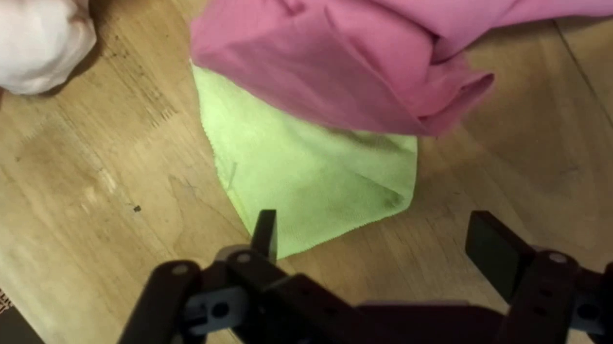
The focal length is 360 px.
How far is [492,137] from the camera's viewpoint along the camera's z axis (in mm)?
234

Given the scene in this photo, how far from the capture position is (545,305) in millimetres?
86

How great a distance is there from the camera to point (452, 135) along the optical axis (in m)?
0.237

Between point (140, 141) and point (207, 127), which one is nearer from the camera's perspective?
point (207, 127)

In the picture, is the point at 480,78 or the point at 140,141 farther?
the point at 140,141

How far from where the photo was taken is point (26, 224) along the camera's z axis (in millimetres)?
289

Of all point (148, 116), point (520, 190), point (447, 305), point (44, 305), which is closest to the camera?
point (447, 305)

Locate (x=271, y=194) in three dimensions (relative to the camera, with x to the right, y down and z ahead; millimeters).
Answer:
(-25, 16, 247)

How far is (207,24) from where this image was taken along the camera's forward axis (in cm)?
21.0

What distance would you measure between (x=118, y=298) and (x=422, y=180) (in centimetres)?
25.7

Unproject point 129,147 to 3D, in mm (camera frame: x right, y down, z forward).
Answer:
(-132, -18, 266)

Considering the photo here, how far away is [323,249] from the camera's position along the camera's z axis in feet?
0.861

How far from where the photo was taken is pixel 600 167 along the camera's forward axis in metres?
0.229

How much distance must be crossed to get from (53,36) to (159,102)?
0.071 m

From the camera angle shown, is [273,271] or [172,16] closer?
[273,271]

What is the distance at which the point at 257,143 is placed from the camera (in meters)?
0.239

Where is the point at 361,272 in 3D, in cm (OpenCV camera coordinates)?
(4.1, 7.4, 26.2)

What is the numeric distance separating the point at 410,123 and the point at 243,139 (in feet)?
0.392

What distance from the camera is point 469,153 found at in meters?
0.238

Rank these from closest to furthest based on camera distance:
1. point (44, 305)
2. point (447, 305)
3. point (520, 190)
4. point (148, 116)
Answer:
point (447, 305) < point (520, 190) < point (148, 116) < point (44, 305)

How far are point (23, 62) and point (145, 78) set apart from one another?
7.1cm

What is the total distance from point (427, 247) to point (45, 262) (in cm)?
30.4

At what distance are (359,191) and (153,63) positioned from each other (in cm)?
17.0
